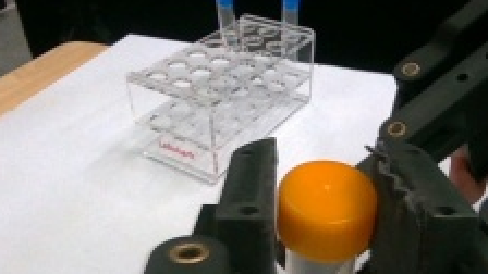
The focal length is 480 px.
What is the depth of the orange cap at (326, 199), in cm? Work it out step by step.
Physical span ≈ 2.0 cm
Opposite edges: (326, 162), (326, 262)
Span in pixels = 262 - 162 = 100 px
Depth = focal length * physical span / span in pixels = 480 * 2.0 / 100 = 9.6 cm
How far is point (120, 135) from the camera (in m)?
0.419
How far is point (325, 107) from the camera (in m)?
0.463
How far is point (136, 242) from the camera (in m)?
0.316
